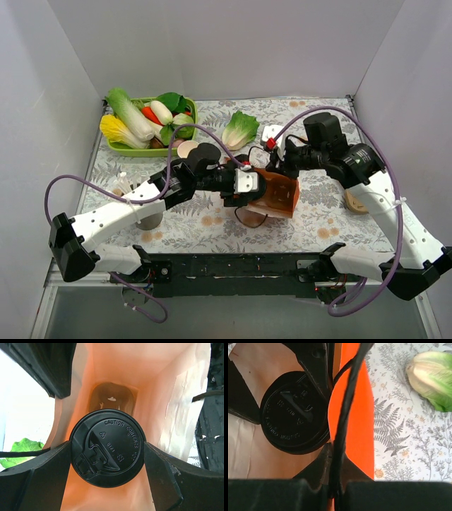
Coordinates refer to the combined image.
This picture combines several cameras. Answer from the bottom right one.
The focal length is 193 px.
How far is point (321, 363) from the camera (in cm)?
13.0
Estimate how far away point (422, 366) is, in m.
0.407
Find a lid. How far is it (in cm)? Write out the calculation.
Location: (295, 420)
Opposite edges: (271, 385), (317, 448)
Span in pixels = sqrt((317 - 271)**2 + (448 - 385)**2) = 78 px
Real span ~ 8.3 cm
Distance = focal length * real span / span in pixels = 193 * 8.3 / 78 = 20.5 cm
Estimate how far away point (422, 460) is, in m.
0.469
